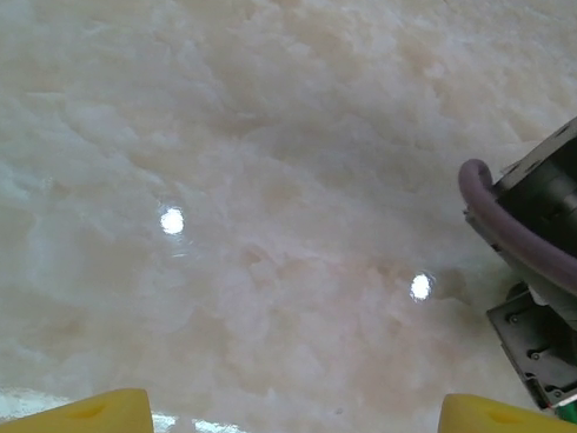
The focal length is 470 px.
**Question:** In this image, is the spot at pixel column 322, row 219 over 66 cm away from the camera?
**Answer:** No.

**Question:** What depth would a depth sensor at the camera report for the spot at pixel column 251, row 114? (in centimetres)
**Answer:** 34.5 cm.

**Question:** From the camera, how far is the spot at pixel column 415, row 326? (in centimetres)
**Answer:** 32.2 cm.

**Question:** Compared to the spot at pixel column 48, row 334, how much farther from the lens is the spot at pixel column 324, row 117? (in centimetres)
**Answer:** 12.2 cm.

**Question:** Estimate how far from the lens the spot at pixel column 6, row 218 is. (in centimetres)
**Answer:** 26.2 cm.

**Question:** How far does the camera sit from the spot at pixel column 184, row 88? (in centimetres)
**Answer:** 33.4 cm.

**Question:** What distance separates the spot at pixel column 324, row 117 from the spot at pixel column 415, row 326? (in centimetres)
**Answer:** 17.3 cm.

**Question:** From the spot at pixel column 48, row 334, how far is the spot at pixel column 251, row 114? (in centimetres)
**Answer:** 19.8 cm.

